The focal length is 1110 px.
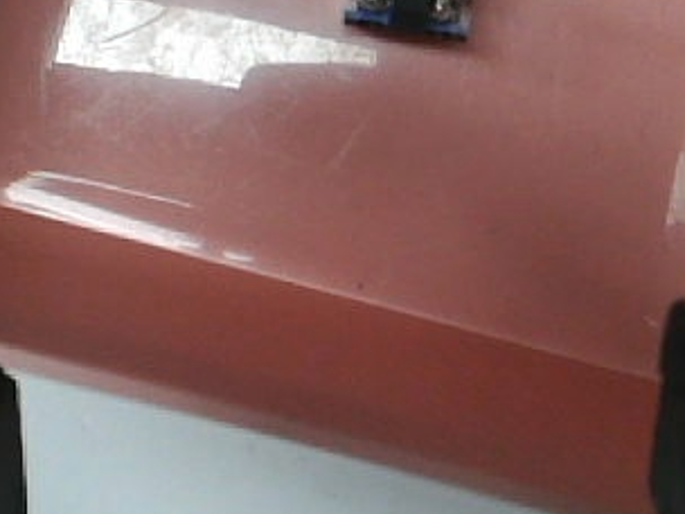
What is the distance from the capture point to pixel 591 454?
23.1 centimetres

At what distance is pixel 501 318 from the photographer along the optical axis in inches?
11.59

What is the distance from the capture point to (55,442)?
0.299 metres

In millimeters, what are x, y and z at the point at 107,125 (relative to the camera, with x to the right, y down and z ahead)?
(-61, -34, 286)

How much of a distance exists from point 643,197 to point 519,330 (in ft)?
0.155

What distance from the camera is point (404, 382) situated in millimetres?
244

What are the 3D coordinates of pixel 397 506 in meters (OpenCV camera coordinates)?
(0.014, 0.065, 0.303)

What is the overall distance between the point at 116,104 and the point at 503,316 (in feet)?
0.378

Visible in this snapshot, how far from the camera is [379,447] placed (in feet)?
0.662

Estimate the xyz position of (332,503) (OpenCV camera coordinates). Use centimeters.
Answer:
(-0.3, 6.4, 30.3)

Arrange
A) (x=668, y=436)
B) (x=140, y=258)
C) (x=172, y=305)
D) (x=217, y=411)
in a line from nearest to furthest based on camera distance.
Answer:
(x=668, y=436) → (x=217, y=411) → (x=172, y=305) → (x=140, y=258)

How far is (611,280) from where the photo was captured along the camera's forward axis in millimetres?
294

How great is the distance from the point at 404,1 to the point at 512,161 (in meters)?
0.059

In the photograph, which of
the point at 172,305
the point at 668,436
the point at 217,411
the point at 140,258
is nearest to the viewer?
the point at 668,436

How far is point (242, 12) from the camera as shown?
0.284m

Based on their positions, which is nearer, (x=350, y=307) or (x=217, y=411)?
(x=217, y=411)

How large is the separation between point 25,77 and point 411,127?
10.1 centimetres

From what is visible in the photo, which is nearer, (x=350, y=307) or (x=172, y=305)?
(x=172, y=305)

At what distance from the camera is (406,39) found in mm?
287

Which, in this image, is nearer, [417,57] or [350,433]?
[350,433]

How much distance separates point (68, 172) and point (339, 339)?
0.085 meters

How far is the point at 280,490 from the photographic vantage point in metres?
0.302
